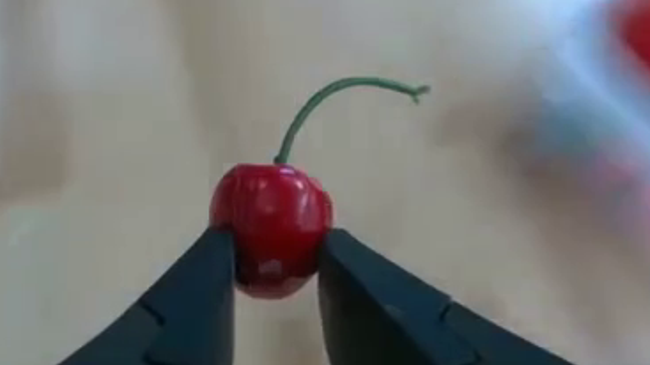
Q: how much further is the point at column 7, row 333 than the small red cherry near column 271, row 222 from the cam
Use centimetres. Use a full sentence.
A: From the viewpoint, the point at column 7, row 333 is farther than the small red cherry near column 271, row 222 by approximately 7.9 cm.
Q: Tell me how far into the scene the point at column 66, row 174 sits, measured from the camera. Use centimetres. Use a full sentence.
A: The scene depth at the point at column 66, row 174 is 19.9 cm.
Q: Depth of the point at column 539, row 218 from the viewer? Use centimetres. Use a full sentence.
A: The camera sees the point at column 539, row 218 at a depth of 23.2 cm.
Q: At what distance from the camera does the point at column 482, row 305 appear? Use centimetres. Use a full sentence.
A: In this image, the depth of the point at column 482, row 305 is roughly 21.6 cm.
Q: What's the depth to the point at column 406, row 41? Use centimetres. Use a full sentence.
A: Seen from the camera, the point at column 406, row 41 lies at a depth of 24.8 cm.
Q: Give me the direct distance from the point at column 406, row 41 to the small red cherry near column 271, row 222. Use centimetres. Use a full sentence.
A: distance from the point at column 406, row 41 to the small red cherry near column 271, row 222 is roughly 16.9 cm
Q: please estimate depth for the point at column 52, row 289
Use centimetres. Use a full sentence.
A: The camera is separated from the point at column 52, row 289 by 18.5 cm.
